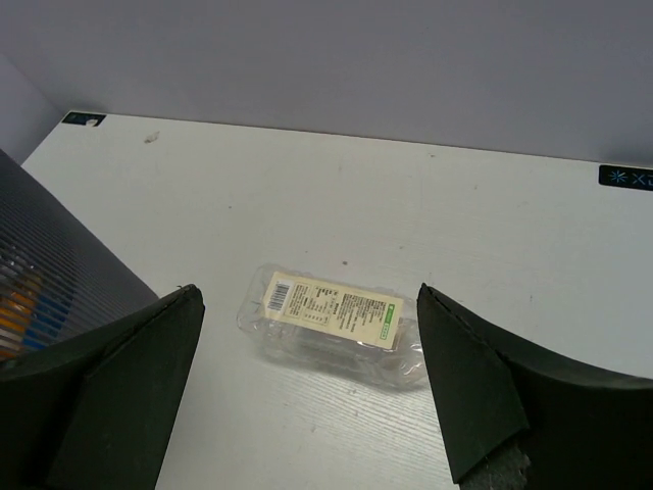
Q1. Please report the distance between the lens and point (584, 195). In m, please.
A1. 0.482 m

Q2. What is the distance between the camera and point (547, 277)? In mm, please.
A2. 439 mm

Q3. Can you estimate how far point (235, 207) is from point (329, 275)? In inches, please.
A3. 7.6 in

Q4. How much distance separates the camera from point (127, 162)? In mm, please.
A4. 712 mm

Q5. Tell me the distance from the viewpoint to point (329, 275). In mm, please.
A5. 501 mm

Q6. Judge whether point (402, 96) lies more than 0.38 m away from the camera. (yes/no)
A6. yes

